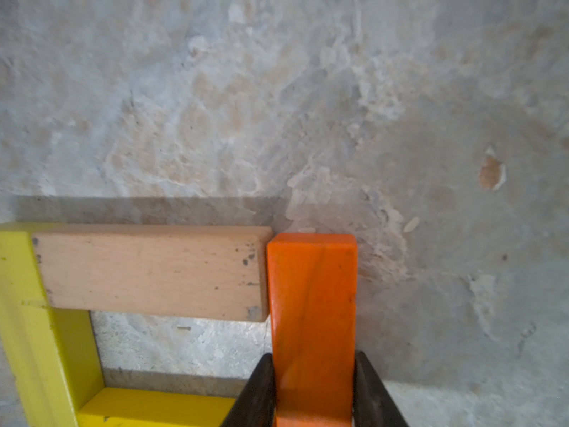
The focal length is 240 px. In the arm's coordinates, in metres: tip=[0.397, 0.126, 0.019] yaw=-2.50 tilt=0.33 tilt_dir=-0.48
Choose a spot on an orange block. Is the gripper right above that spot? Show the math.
Orange block: pixel (312, 261)
Going straight down, the gripper lands at: (311, 363)
Gap right in the picture ≈ 0.002 m
Gap up in the picture ≈ 0.043 m
Picture right, in the arm's axes = (cos(yaw), sin(yaw)) = (cos(-2.50), sin(-2.50)) = (-0.801, -0.598)
Picture up, in the arm's axes = (-sin(yaw), cos(yaw)) = (0.598, -0.801)
Move = gap right × picture right + gap up × picture up = 0.002 × (-0.801, -0.598) + 0.043 × (0.598, -0.801) = (0.024, -0.036) m
Goal = tip + move = (0.397, 0.126) + (0.024, -0.036) = (0.421, 0.090) m
Distance to move = √(0.024² + (-0.036)²) = 0.043 m
Lined up (within 0.02 m)? 0.043 ≥ 0.02, so no
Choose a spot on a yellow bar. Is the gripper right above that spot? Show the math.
Yellow bar: pixel (120, 406)
Going straight down, the gripper lands at: (311, 363)
Gap right in the picture ≈ -0.088 m
Gap up in the picture ≈ -0.029 m
Picture right, in the arm's axes = (cos(yaw), sin(yaw)) = (cos(-2.50), sin(-2.50)) = (-0.801, -0.598)
Picture up, in the arm's axes = (-sin(yaw), cos(yaw)) = (0.598, -0.801)
Move = gap right × picture right + gap up × picture up = -0.088 × (-0.801, -0.598) + (-0.029) × (0.598, -0.801) = (0.053, 0.076) m
Goal = tip + move = (0.397, 0.126) + (0.053, 0.076) = (0.450, 0.202) m
Distance to move = √(0.053² + 0.076²) = 0.093 m
Lined up (within 0.02 m)? 0.093 ≥ 0.02, so no
